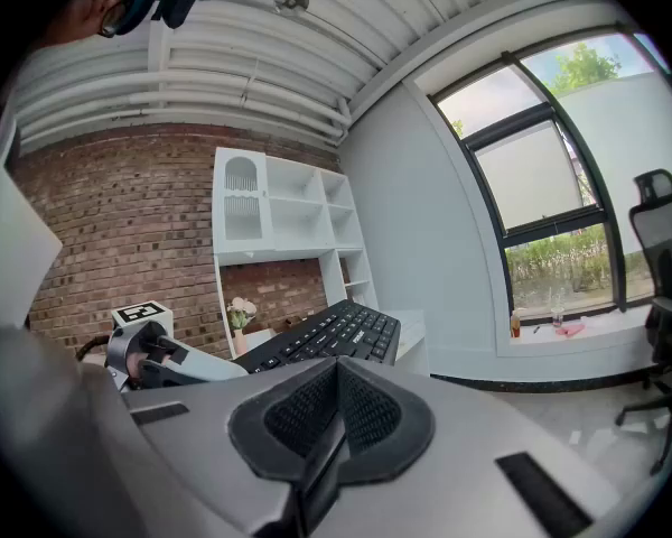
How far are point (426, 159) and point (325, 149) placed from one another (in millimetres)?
1249

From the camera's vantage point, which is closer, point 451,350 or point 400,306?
point 451,350

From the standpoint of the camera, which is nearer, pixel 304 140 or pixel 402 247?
pixel 402 247

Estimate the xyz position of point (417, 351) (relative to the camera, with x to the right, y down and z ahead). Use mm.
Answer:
(523, 529, 960)

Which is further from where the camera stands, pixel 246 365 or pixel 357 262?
pixel 357 262

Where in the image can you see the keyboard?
(330, 331)

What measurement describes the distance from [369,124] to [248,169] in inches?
54.60

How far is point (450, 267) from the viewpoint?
3.558 ft

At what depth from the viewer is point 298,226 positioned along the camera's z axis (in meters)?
1.282

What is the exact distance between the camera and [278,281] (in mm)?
1181

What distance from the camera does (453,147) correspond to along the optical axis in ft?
3.029

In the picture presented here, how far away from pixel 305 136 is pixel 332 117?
1.384ft

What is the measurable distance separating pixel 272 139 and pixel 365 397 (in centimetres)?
204.1

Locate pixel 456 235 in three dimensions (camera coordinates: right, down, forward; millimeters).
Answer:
(843, -237, 1032)

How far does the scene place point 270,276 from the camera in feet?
3.792

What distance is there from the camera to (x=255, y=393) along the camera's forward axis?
0.059 meters

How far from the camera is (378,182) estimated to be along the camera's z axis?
150.3cm

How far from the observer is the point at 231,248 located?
0.748 m
